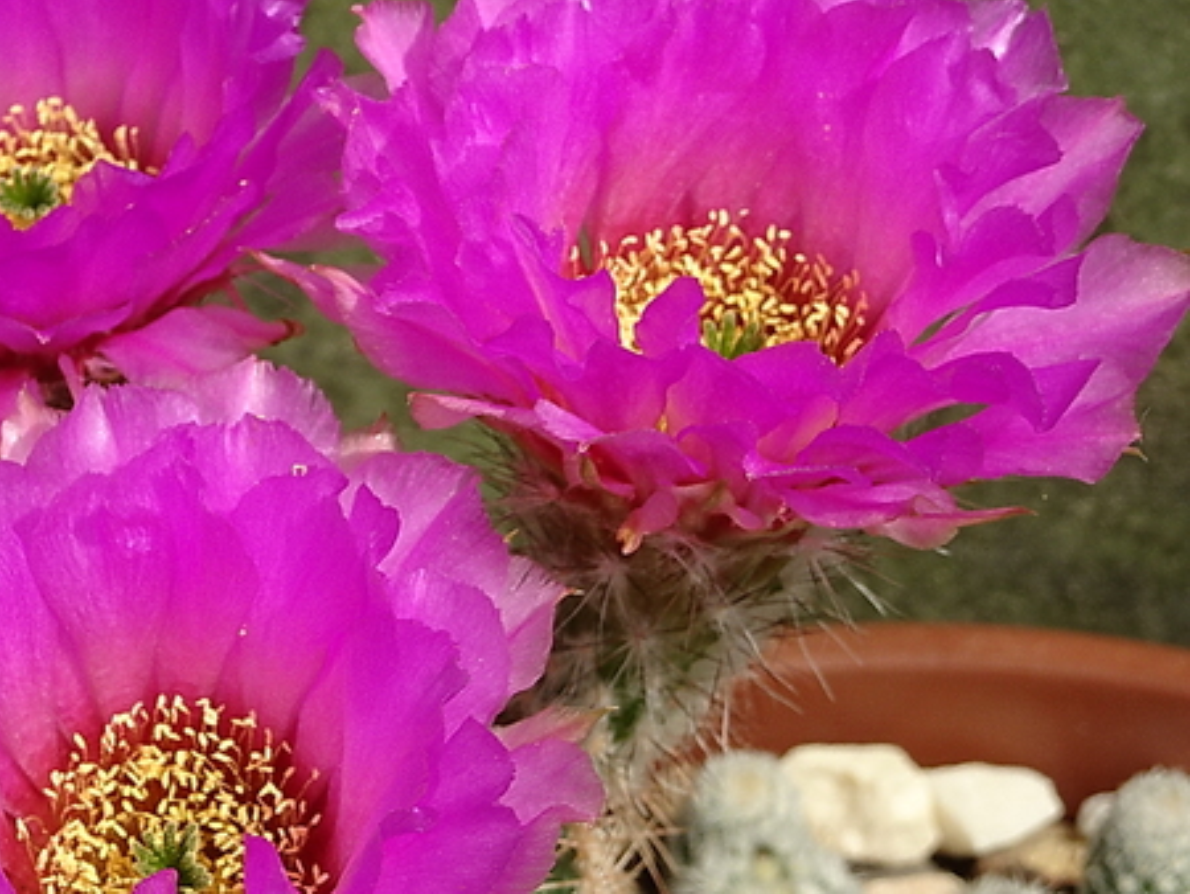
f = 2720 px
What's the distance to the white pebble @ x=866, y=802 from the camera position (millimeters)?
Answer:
313 mm
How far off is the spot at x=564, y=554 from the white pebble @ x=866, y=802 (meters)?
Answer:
0.125 m
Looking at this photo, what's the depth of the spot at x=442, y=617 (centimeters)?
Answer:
17.7 cm
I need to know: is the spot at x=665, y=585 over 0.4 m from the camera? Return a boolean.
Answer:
false
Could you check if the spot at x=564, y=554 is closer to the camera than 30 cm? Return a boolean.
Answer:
true
